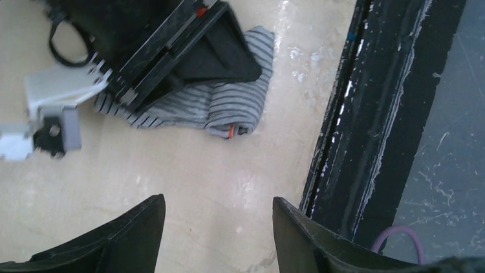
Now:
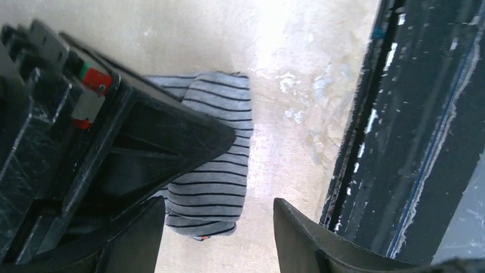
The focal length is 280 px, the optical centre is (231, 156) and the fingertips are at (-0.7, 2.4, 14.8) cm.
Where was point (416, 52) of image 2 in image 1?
[376, 47]
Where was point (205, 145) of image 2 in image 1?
[244, 68]
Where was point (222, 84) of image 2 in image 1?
[261, 33]
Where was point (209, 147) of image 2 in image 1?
[245, 71]
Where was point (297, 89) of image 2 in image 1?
[300, 58]
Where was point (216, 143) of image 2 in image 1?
[250, 70]
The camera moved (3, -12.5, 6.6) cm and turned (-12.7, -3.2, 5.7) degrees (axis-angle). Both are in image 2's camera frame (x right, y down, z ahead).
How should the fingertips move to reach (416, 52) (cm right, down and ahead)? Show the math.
Same point in image 1: (376, 47)
Lens distortion: small
Without the rotation = (376, 47) rotated by (12.7, 3.2, -5.7) degrees = (401, -56)
Shift in y = -56 - 52 = -108 px
Pixels from centre = -56 - 156 = -212 px
Depth = (focal length * move down - pixels from centre * move ahead) / shift = (280 * (-12.5) - (-212) * 6.6) / (-108) = (-3500 - (-1399.2)) / (-108) = -2100.8 / (-108) = 19.5 cm
Right of the camera = (x - centre x) * depth / focal length = (416 - 231) * 19.5 / 280 = 12.9 cm
Down from the camera = (y - centre y) * depth / focal length = (52 - 156) * 19.5 / 280 = -7.2 cm
Offset = (right, down, depth) - fingertips = (12.9, -7.2, 19.5) - (-0.7, 2.4, 14.8) = (13.6, -9.6, 4.7) cm
Between the fingers? no
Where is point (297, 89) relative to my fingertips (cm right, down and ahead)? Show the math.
Same point in image 1: (300, 58)
Lens distortion: small
Without the rotation = (300, 58) rotated by (12.7, 3.2, -5.7) degrees = (311, -30)
Shift in y = -30 - 89 = -119 px
Pixels from centre = -30 - 156 = -186 px
Depth = (focal length * move down - pixels from centre * move ahead) / shift = (280 * (-12.5) - (-186) * 6.6) / (-119) = (-3500 - (-1227.6)) / (-119) = -2272.4 / (-119) = 19.1 cm
Right of the camera = (x - centre x) * depth / focal length = (297 - 231) * 19.1 / 280 = 4.5 cm
Down from the camera = (y - centre y) * depth / focal length = (89 - 156) * 19.1 / 280 = -4.6 cm
Offset = (right, down, depth) - fingertips = (4.5, -4.6, 19.1) - (-0.7, 2.4, 14.8) = (5.2, -7.0, 4.3) cm
Between the fingers? no
